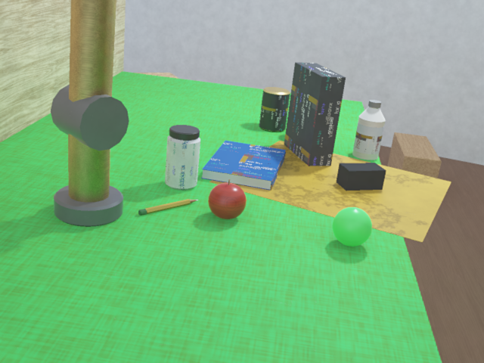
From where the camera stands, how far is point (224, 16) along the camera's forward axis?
467.0cm

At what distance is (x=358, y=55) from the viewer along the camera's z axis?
14.528 ft

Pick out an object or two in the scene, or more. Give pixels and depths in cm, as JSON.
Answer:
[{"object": "book", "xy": [245, 165], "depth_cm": 127.5}, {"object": "bottle", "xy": [369, 132], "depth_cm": 144.2}]

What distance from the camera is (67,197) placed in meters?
0.995

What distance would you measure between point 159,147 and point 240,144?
0.626ft

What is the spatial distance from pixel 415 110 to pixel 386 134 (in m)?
0.281

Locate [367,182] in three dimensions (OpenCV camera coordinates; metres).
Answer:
(0.267, 0.002, 1.261)

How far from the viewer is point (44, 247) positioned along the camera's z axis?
90.2cm

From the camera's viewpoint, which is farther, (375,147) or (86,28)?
(375,147)

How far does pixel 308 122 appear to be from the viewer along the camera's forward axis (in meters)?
1.371

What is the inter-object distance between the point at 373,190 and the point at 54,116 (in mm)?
675

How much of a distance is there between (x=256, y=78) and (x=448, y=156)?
1.600 meters

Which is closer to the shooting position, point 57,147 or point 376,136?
point 57,147

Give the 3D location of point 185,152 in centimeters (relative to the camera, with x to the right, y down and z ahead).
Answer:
(-10.8, -5.6, 113.1)

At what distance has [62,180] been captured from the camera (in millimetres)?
1151

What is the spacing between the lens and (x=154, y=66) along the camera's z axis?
5004 mm

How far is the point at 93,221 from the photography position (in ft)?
3.202

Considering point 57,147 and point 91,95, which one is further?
point 57,147
